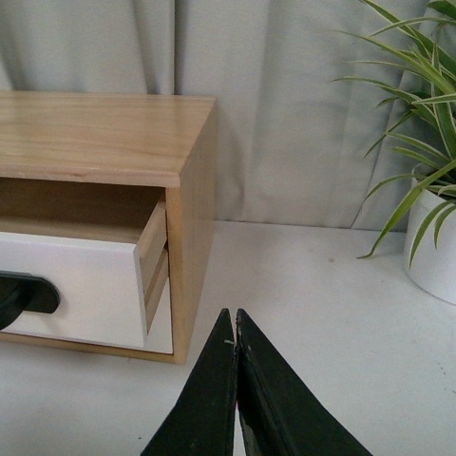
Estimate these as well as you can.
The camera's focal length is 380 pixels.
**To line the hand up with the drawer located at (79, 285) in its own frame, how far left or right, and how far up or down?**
left: 7.8 cm, down: 7.5 cm

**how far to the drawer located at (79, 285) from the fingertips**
~15.4 cm

